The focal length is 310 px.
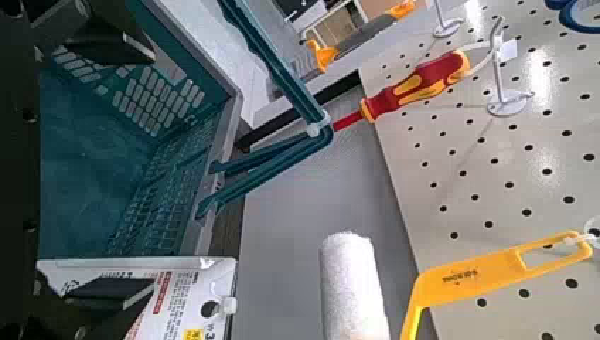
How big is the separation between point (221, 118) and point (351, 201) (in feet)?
0.62

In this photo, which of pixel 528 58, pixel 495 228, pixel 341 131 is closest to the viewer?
pixel 495 228

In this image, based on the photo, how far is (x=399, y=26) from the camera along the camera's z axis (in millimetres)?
494

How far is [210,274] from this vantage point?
0.19 metres

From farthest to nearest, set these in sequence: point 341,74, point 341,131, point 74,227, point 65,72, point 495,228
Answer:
1. point 341,74
2. point 341,131
3. point 65,72
4. point 74,227
5. point 495,228

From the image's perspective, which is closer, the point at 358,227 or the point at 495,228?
the point at 495,228

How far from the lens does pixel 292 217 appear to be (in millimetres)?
445

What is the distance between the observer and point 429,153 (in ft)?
1.09

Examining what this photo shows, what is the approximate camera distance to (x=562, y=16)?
0.757 feet

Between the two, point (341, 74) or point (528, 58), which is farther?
point (341, 74)

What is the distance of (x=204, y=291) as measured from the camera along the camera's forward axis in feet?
0.60

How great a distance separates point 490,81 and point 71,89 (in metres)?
0.49

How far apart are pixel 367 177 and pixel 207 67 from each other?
23.4 centimetres

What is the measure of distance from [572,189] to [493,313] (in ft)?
0.38

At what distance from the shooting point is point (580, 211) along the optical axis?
22.6 centimetres

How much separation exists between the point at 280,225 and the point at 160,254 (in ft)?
0.75

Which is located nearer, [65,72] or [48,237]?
[48,237]

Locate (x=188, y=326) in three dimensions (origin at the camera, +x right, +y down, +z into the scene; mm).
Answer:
(-62, 86, 169)

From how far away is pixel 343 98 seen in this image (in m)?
0.53

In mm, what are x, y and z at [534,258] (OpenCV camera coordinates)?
(174, 65, 227)

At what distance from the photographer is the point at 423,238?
28.5 cm

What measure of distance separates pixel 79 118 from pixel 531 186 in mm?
468

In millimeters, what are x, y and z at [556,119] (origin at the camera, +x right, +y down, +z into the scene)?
(229, -47, 272)
